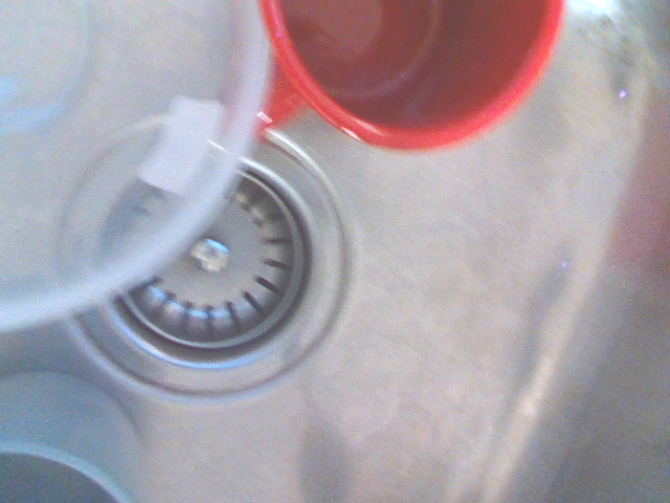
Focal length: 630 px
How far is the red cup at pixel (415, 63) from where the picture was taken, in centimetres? 25.3 centimetres
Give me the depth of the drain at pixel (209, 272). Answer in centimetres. 27.0 centimetres
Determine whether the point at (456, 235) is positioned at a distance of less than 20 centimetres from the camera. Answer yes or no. no
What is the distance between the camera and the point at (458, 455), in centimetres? 31.4 centimetres
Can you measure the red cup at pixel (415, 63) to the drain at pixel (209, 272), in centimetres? 12.1 centimetres
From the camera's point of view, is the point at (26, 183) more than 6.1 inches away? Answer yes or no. yes
